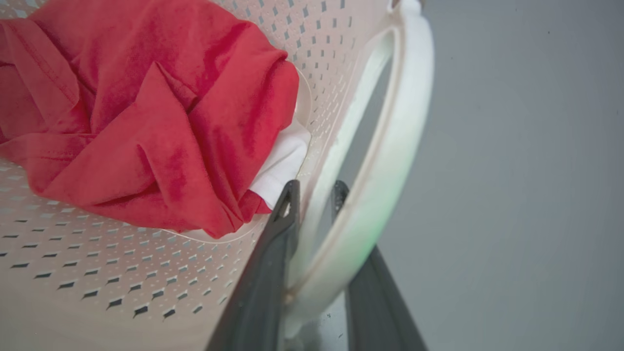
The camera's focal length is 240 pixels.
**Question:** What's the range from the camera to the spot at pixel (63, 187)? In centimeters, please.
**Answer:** 16.0 centimeters

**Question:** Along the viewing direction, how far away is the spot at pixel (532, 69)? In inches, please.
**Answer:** 17.5 inches

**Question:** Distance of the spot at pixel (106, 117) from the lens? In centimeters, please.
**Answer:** 18.5 centimeters

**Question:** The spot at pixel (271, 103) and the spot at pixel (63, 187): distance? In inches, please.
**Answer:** 6.5 inches

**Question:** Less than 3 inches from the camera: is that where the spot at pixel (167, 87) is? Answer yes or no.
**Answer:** no

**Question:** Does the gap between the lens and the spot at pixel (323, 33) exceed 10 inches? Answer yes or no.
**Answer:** no

